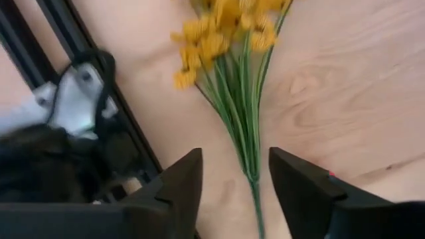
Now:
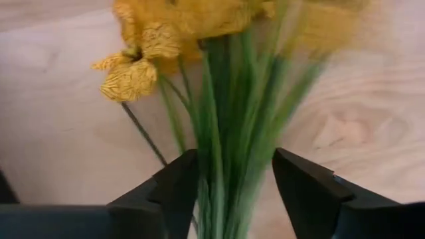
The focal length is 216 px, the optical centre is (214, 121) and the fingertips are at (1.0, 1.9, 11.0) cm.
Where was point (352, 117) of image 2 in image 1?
[309, 73]
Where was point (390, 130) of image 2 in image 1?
[334, 76]
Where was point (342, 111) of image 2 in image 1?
[303, 71]
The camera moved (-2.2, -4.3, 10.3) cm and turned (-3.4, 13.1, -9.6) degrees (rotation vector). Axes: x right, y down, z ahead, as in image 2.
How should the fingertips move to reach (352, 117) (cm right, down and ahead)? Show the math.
Same point in image 1: (309, 73)
Lens distortion: small
Without the rotation = (309, 73) rotated by (3.4, -13.1, 9.6) degrees = (263, 75)
Shift in x = 263 - 352 = -89 px
Pixels from centre = 263 - 214 = 49 px
Depth = (focal length * move right - pixels from centre * move ahead) / shift = (216 * (-2.2) - 49 * 10.3) / (-89) = (-475.2 - 504.7) / (-89) = -979.9 / (-89) = 11.0 cm
Right of the camera = (x - centre x) * depth / focal length = (352 - 214) * 11.0 / 216 = 7.0 cm
Down from the camera = (y - centre y) * depth / focal length = (117 - 121) * 11.0 / 216 = -0.2 cm
From the fingertips = (right, down, depth) - fingertips = (7.0, -0.2, 11.0) - (1.0, 1.9, 11.0) = (6.0, -2.1, 0.0) cm
Between the fingers? no
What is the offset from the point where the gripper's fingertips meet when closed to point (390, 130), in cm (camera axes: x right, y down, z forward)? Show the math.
Same point in image 1: (334, 76)
Lens distortion: small
Without the rotation = (334, 76) rotated by (3.4, -13.1, 9.6) degrees = (283, 83)
Shift in x = 283 - 390 = -107 px
Pixels from centre = 283 - 214 = 69 px
Depth = (focal length * move right - pixels from centre * move ahead) / shift = (216 * (-2.2) - 69 * 10.3) / (-107) = (-475.2 - 710.7) / (-107) = -1185.9 / (-107) = 11.1 cm
Right of the camera ≈ 9.2 cm
Down from the camera ≈ 0.4 cm
From the fingertips = (right, down, depth) - fingertips = (9.2, 0.4, 11.1) - (1.0, 1.9, 11.0) = (8.2, -1.5, 0.1) cm
Between the fingers? no
